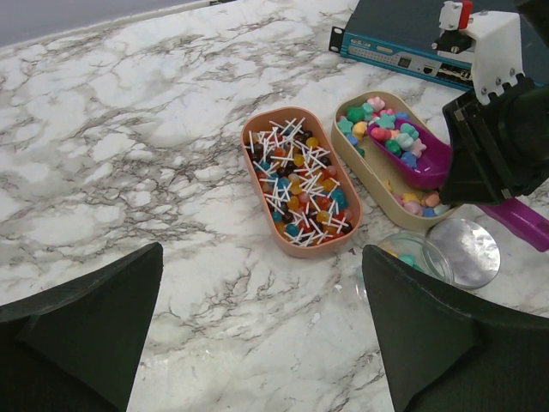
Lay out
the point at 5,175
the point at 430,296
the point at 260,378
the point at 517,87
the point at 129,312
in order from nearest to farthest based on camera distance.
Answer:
1. the point at 430,296
2. the point at 129,312
3. the point at 517,87
4. the point at 260,378
5. the point at 5,175

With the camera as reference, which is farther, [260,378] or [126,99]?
[126,99]

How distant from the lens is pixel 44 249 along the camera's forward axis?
39.4 cm

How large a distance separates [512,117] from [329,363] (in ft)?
0.907

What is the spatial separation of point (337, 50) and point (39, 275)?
0.516 metres

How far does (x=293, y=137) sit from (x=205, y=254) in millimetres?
186

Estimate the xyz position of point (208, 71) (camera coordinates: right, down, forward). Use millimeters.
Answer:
(-106, -214, 518)

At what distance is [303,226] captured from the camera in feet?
1.276

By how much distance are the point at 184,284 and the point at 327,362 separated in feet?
0.572

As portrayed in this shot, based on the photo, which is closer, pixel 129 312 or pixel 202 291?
pixel 129 312

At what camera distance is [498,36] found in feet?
0.858

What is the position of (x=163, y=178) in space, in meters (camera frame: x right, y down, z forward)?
(-0.148, -0.042, 0.436)

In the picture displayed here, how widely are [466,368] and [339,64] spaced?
1.733ft

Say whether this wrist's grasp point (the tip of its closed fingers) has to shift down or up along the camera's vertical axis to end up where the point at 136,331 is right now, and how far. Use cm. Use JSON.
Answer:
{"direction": "down", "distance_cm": 2.5}

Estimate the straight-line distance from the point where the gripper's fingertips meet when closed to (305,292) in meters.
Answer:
0.238

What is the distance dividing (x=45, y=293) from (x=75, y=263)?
344 mm

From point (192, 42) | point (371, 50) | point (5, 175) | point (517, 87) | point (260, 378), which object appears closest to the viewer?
point (517, 87)

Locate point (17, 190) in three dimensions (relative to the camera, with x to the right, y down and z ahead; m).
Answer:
(-0.335, -0.026, 0.428)

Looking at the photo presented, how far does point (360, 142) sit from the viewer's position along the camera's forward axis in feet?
1.442

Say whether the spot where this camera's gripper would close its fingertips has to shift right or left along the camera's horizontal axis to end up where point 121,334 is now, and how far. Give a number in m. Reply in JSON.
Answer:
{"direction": "left", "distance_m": 0.044}

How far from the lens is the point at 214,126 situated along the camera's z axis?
1.549ft

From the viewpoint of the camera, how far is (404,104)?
433 mm

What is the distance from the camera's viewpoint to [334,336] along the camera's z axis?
1.158 ft

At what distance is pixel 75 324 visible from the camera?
0.084m

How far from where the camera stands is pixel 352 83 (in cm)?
50.7

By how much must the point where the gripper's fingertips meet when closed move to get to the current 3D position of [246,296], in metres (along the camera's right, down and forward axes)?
(-0.027, 0.076, 0.222)

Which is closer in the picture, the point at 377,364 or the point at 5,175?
the point at 377,364
